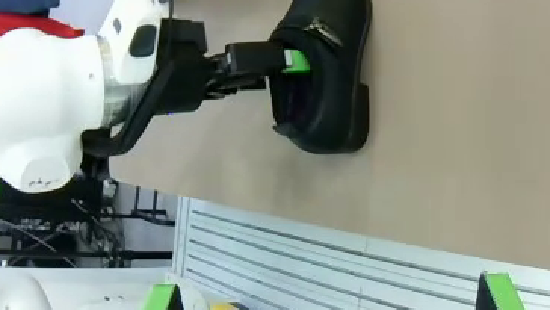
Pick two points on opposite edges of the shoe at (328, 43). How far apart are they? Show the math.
Real span ≈ 9.1 cm
Opposite edges: (279, 42), (364, 44)
Span in pixels = √((364 - 279)² + (44 - 42)²) = 85 px
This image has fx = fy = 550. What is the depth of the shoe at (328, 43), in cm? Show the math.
Distance from the camera = focal length · real span / span in pixels = 550 · 9.1 / 85 = 58.9 cm
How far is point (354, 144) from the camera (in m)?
0.590
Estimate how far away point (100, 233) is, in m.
3.159
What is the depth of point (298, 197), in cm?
67.3
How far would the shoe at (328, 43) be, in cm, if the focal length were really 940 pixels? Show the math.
Distance from the camera = focal length · real span / span in pixels = 940 · 9.1 / 85 = 100.6 cm
